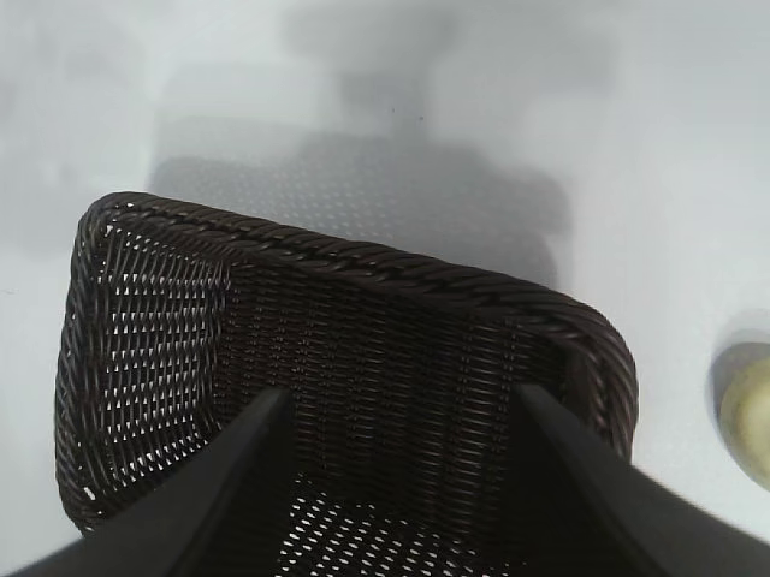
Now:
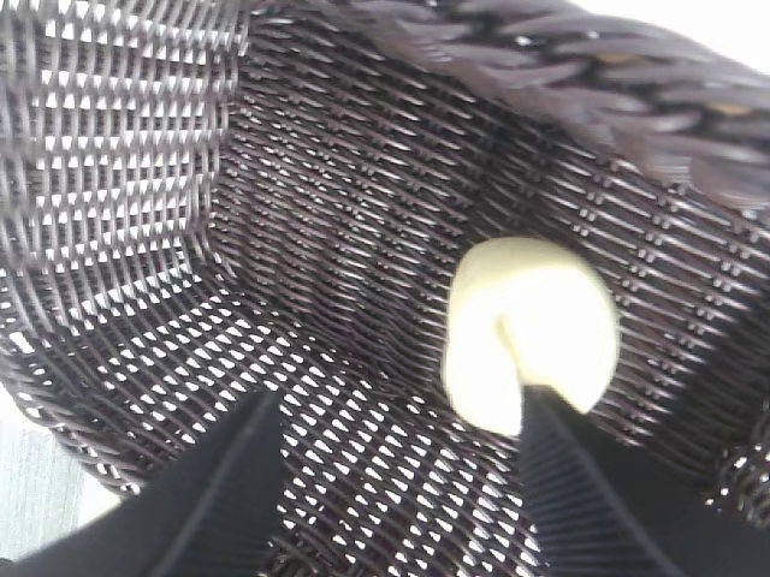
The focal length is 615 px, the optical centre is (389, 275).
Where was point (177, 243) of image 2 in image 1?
[191, 418]
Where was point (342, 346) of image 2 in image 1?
[307, 469]
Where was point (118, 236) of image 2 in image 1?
[152, 414]
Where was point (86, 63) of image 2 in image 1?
[134, 306]
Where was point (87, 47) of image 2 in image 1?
[134, 297]
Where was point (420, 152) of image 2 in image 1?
[334, 324]
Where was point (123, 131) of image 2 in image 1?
[156, 344]
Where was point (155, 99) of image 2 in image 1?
[175, 322]
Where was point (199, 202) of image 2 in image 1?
[204, 388]
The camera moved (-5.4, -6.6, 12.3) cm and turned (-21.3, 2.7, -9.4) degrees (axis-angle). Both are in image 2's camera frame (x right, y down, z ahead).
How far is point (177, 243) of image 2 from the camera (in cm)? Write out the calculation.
In image 1: (191, 418)
Lens distortion: small
With the camera's turn undone = (191, 418) rotated by (21.3, -2.7, 9.4) degrees = (158, 151)
Disparity in y = 151 − 243 = -92 px
Pixels from centre = 151 − 275 = -124 px
Depth = (focal length × move down − pixels from centre × move ahead) / disparity = (615 × (-6.6) − (-124) × 12.3) / (-92) = (-4059 − (-1525.2)) / (-92) = -2533.8 / (-92) = 27.5 cm
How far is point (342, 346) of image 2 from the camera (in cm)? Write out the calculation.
In image 1: (307, 469)
Lens distortion: small
With the camera's turn undone = (307, 469) rotated by (21.3, -2.7, 9.4) degrees = (270, 218)
Disparity in y = 218 − 346 = -128 px
Pixels from centre = 218 − 275 = -57 px
Depth = (focal length × move down − pixels from centre × move ahead) / disparity = (615 × (-6.6) − (-57) × 12.3) / (-128) = (-4059 − (-701.1)) / (-128) = -3357.9 / (-128) = 26.2 cm
